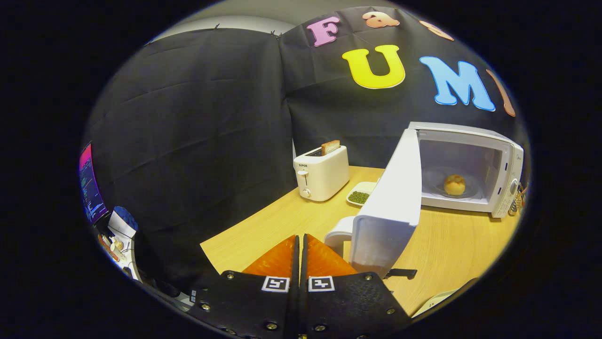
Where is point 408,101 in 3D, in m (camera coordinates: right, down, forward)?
(0.447, -0.368, 0.477)

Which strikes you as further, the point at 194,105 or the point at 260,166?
the point at 260,166

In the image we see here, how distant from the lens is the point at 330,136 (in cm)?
80.4

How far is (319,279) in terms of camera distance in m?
0.065

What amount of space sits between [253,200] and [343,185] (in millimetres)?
515

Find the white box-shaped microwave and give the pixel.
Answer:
(474, 166)

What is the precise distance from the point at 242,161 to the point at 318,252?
2.393 ft

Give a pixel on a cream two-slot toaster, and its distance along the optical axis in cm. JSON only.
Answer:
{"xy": [322, 173], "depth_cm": 45.4}

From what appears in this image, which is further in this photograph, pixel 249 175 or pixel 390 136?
pixel 249 175

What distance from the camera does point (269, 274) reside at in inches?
2.95

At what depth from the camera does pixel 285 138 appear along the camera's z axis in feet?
2.956

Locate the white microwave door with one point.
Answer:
[393, 197]

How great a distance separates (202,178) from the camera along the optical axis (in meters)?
0.604

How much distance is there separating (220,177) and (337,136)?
2.110ft

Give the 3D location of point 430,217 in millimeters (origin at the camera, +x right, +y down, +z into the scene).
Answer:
(316, 122, 279)

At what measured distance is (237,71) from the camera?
0.572 metres

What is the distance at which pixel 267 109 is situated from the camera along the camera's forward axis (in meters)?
0.769

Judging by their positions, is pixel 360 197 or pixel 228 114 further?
pixel 228 114

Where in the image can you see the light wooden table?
[452,254]

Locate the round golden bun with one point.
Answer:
(455,184)

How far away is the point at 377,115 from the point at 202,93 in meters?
0.830

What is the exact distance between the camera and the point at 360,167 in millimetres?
734
